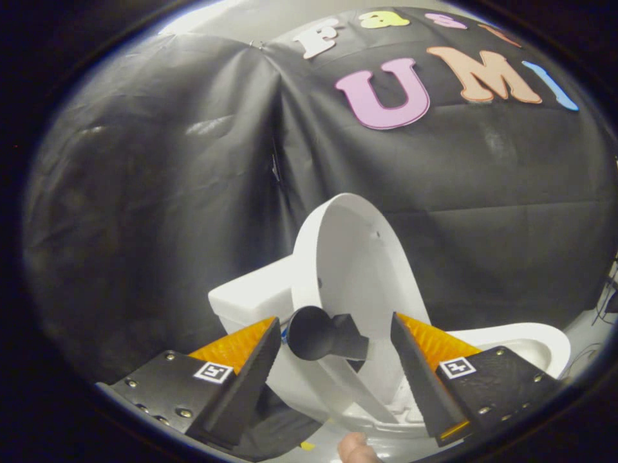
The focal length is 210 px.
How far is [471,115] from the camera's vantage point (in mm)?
405

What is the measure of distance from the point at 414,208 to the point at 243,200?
0.520 meters

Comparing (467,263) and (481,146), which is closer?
(481,146)

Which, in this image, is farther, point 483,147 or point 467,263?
point 467,263

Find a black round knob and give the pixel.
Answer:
(315,333)

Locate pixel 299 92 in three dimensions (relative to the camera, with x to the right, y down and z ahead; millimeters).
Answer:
(-65, -681, 714)

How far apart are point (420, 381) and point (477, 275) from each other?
0.655m

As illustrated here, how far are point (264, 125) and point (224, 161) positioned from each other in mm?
224

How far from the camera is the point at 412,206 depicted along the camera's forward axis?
60.1cm

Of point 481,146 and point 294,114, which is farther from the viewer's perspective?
point 294,114

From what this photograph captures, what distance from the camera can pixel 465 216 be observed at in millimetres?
502

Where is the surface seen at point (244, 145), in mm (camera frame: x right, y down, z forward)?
(-209, -310, 597)

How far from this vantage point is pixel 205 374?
6.3 centimetres

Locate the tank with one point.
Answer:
(248, 296)

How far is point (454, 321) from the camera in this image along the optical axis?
0.568 meters

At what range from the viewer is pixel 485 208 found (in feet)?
1.499

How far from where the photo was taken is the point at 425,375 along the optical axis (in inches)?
2.42

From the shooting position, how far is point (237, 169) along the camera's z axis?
58.2cm

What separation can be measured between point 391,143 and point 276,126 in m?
0.423

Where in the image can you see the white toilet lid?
(357,257)
